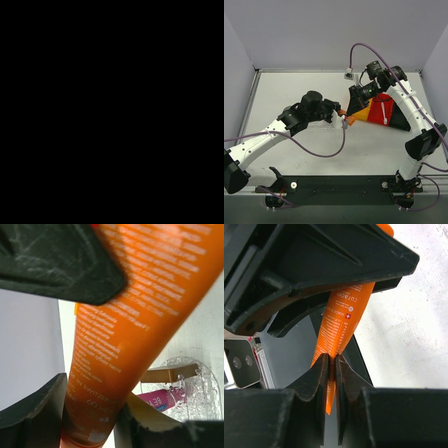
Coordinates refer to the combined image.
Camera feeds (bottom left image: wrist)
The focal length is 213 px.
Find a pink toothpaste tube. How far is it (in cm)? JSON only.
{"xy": [161, 398], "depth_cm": 29.6}
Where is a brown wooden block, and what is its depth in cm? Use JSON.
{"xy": [172, 374], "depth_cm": 28.6}
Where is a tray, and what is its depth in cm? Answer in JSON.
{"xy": [202, 390], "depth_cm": 33.2}
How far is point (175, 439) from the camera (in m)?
0.03
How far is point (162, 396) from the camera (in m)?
0.30
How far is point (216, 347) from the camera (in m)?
0.31
